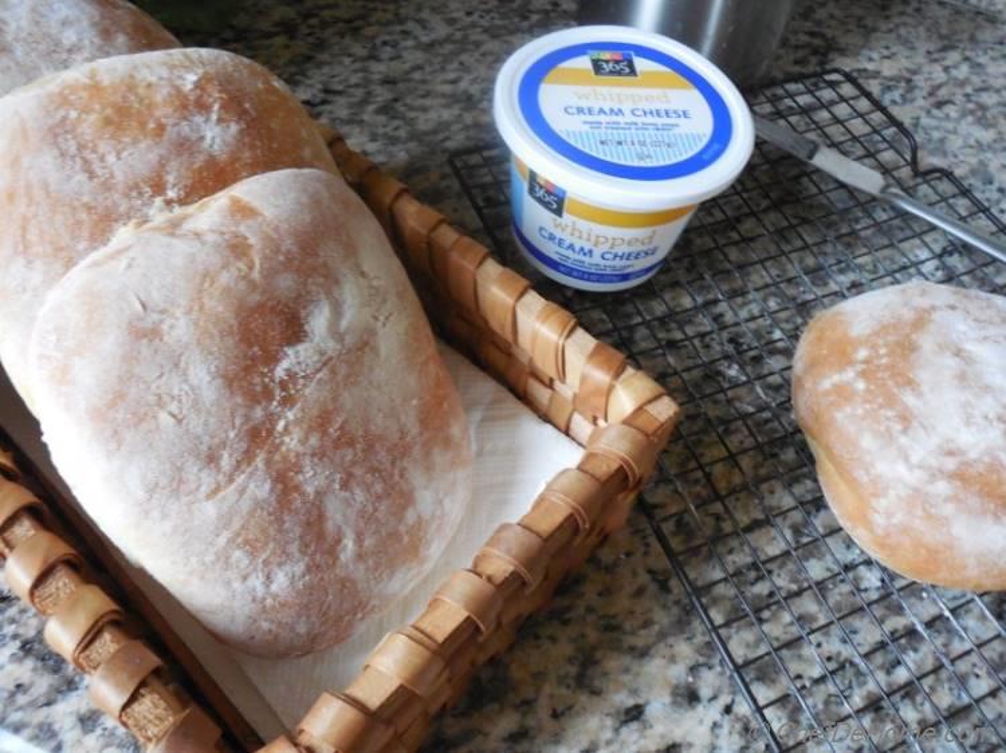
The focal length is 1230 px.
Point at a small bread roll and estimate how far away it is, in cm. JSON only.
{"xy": [256, 412], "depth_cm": 43.6}
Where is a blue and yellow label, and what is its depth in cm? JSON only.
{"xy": [625, 111], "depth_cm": 54.6}
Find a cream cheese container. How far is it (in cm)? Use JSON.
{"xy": [615, 149], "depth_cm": 53.2}
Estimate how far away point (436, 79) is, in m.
0.687
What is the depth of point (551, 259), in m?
0.572
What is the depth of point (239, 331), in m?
0.441
